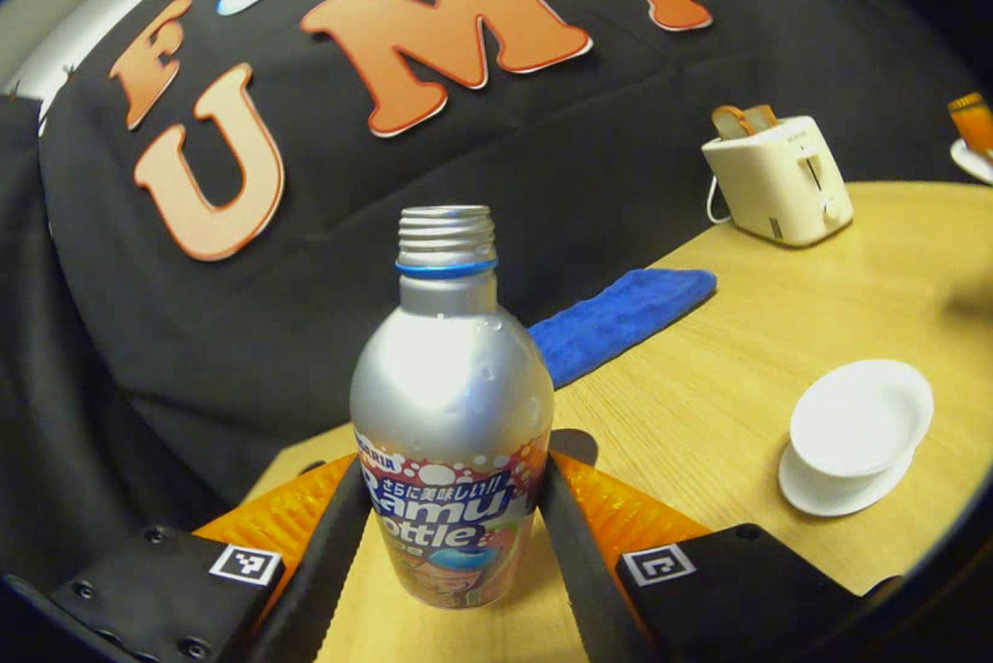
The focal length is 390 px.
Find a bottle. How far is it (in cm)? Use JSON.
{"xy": [449, 392], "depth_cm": 8.9}
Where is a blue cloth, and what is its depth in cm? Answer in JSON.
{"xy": [584, 337], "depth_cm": 39.7}
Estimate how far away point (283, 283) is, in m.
0.525
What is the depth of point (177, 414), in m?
0.573
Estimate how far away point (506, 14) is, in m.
0.415
